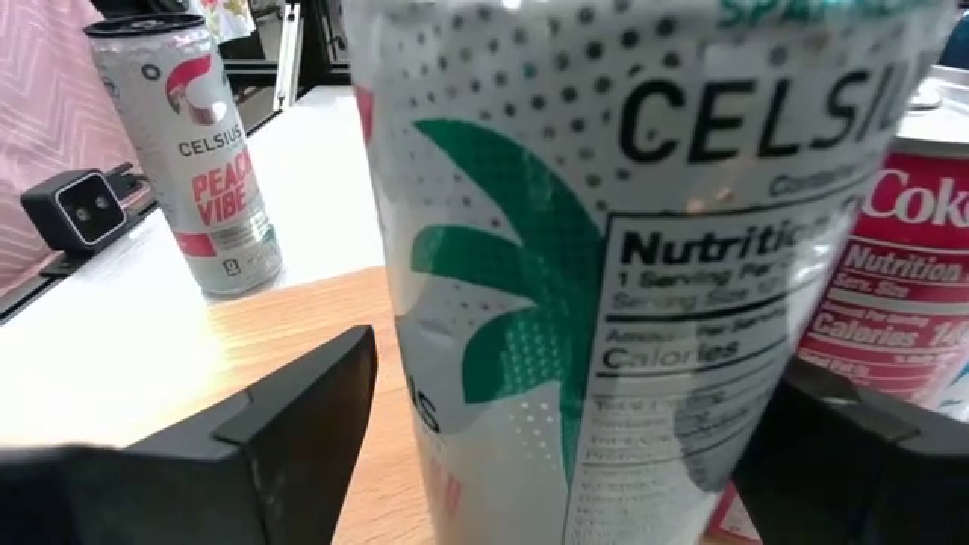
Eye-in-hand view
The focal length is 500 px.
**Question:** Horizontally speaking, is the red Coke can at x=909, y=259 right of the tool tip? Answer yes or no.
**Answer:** Yes.

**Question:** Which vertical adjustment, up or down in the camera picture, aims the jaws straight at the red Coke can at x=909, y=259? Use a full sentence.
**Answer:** For the jaws to point directly at the red Coke can at x=909, y=259, the camera frame direction is up.

